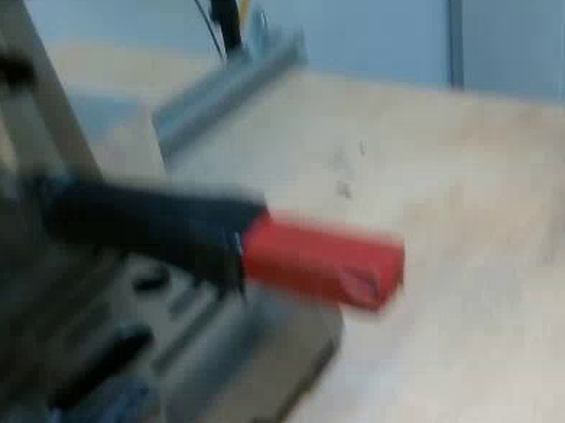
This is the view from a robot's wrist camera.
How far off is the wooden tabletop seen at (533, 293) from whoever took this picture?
45.6 cm.
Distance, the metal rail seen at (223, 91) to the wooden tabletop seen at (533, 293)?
30.6 cm.
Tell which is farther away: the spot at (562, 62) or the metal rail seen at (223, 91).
The spot at (562, 62).
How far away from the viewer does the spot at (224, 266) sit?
27.0 cm.
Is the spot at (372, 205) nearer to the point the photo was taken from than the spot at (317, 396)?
No.
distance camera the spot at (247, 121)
67.3 cm.
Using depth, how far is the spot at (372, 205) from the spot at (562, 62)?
79.4 cm.
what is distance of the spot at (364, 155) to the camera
60.8 cm.
